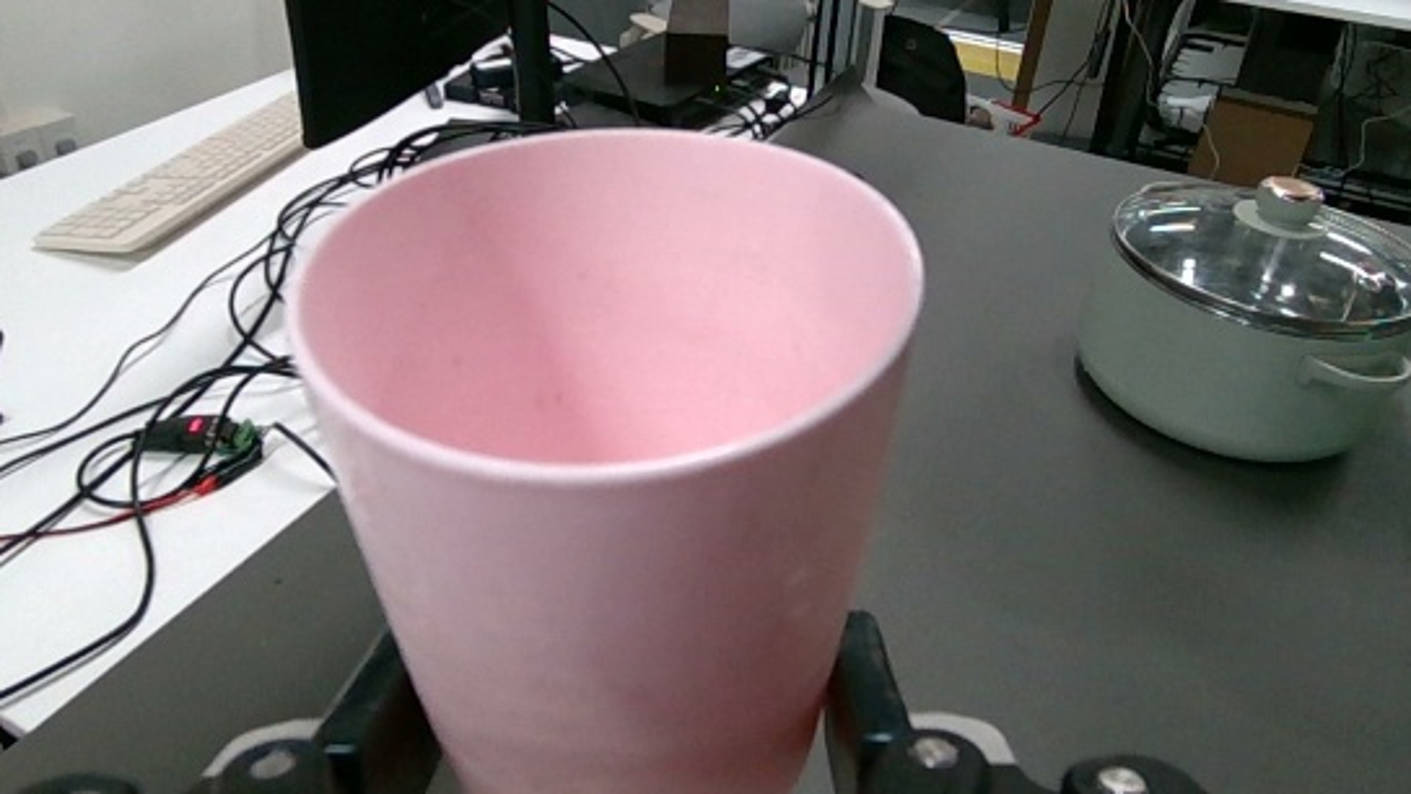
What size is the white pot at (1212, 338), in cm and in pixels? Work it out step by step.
Physical size ≈ 21.6 cm
Edge pixels: (1210, 451), (1301, 183)
Size in pixels = √((1301 − 1210)² + (451 − 183)²) = 283 px
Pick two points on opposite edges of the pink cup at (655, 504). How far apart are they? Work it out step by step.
Physical size ≈ 5.5 cm
Edge pixels: (323, 433), (861, 549)
Size in pixels = √((861 − 323)² + (549 − 433)²) = 550 px
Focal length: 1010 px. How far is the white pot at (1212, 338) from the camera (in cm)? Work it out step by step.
Distance from the camera = focal length × physical size ÷ size in pixels = 1010 × 21.6 ÷ 283 = 77.1 cm
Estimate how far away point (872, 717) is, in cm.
12.4
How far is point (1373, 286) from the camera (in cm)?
73.9
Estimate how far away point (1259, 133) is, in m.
2.673
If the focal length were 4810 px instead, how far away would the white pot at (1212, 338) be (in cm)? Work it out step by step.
Distance from the camera = focal length × physical size ÷ size in pixels = 4810 × 21.6 ÷ 283 = 367.1 cm
